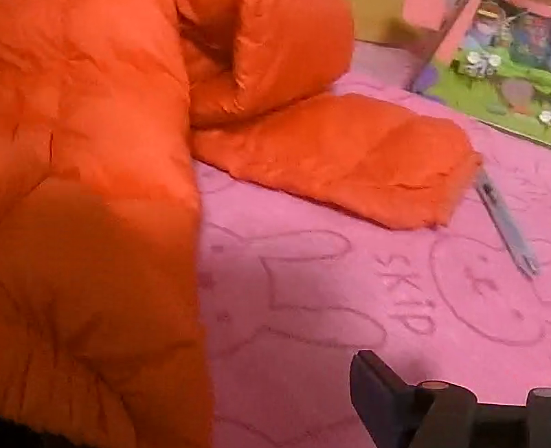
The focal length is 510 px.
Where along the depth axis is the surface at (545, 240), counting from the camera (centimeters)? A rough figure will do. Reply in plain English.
The z-distance from the camera to the surface at (545, 240) is 25 cm.
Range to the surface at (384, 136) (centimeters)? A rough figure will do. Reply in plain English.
Relative to the camera, the surface at (384, 136) sits at a depth of 26 cm.
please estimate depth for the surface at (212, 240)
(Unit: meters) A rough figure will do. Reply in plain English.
In this image, the depth of the surface at (212, 240) is roughly 0.21 m.
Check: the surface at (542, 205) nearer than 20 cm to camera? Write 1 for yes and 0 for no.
0
